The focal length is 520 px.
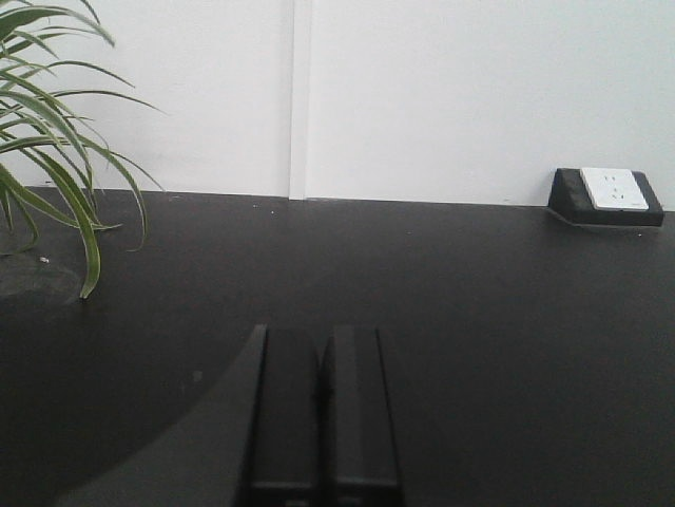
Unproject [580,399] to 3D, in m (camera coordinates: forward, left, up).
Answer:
(0.404, -0.195, -0.131)

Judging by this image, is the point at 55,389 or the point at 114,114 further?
the point at 114,114

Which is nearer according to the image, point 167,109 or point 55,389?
point 55,389

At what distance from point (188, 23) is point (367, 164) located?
0.343 m

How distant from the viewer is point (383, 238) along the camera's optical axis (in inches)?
28.09

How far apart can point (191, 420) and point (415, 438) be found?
0.035m

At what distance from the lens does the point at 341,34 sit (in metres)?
0.783

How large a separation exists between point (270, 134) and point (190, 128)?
12.4 cm

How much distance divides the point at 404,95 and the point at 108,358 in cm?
58.9

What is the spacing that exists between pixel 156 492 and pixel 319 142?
0.793 m

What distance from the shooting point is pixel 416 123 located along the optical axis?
2.749 ft

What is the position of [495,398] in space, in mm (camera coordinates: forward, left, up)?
(401, -129, -129)

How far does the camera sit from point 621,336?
1.624ft

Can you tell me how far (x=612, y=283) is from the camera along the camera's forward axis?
1.973 ft

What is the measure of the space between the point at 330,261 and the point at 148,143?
1.250 feet

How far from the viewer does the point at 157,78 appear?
30.93 inches

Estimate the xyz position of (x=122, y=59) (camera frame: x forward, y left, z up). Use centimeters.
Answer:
(77.3, 30.1, 25.0)

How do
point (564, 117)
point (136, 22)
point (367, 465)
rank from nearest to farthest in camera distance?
point (367, 465), point (136, 22), point (564, 117)

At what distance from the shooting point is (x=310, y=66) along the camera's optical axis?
795 mm

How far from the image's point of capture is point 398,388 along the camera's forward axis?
9.6 centimetres

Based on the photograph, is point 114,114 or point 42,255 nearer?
point 42,255

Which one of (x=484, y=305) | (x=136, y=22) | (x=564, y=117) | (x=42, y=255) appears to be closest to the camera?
(x=484, y=305)

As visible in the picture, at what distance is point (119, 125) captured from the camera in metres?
0.805
